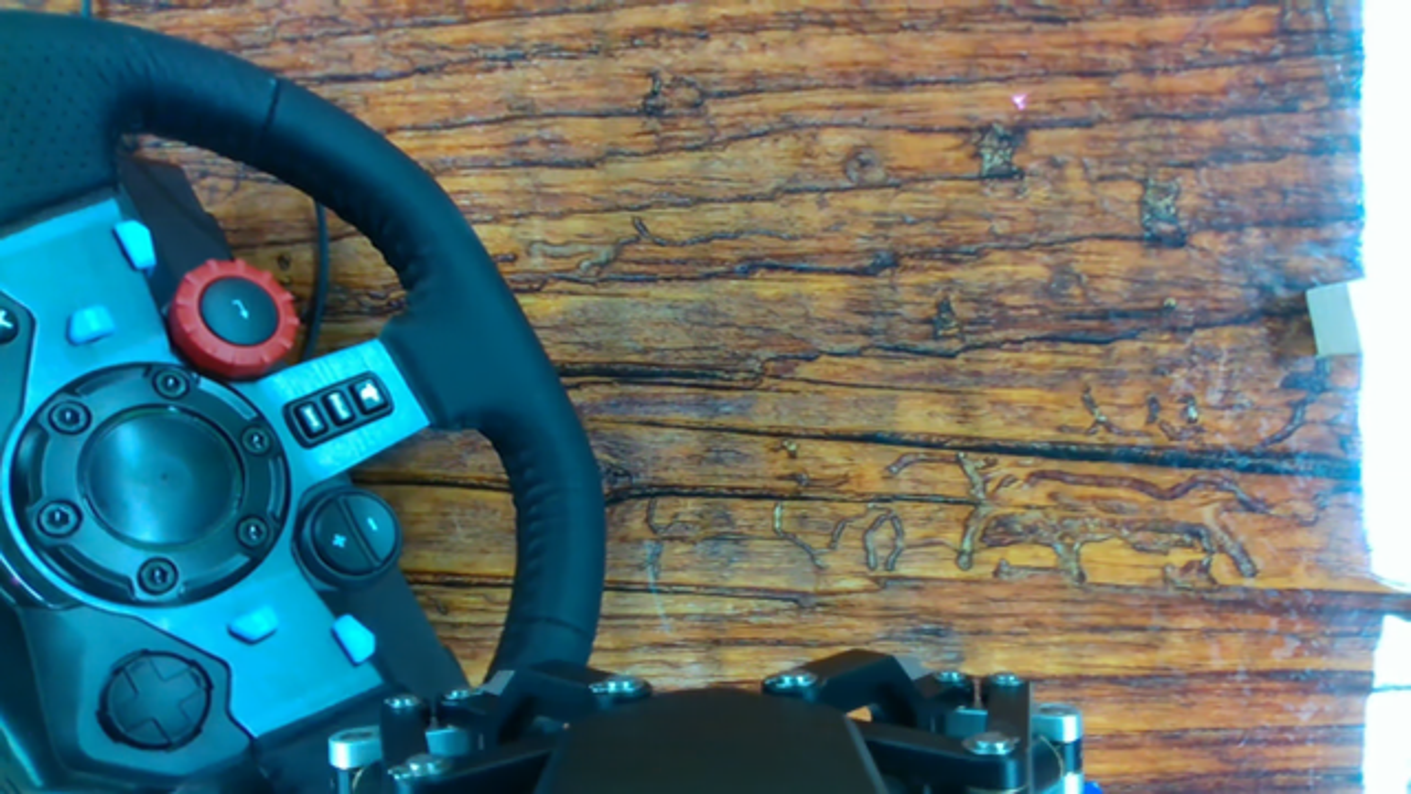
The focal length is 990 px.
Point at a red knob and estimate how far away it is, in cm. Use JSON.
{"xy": [232, 320], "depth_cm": 29.9}
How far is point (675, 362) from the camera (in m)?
0.447
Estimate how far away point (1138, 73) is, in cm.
44.7
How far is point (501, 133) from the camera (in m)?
0.443
